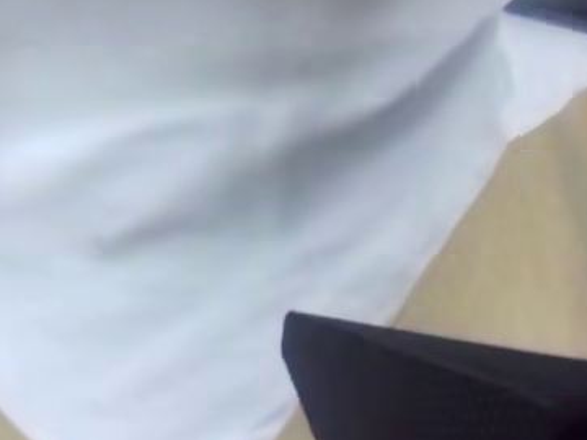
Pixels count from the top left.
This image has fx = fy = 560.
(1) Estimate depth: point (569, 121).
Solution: 18.6 inches
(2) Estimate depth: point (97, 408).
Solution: 6.9 inches
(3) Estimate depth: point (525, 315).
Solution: 14.0 inches
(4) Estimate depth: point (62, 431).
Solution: 6.7 inches
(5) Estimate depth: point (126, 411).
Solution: 7.0 inches
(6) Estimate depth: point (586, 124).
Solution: 19.6 inches
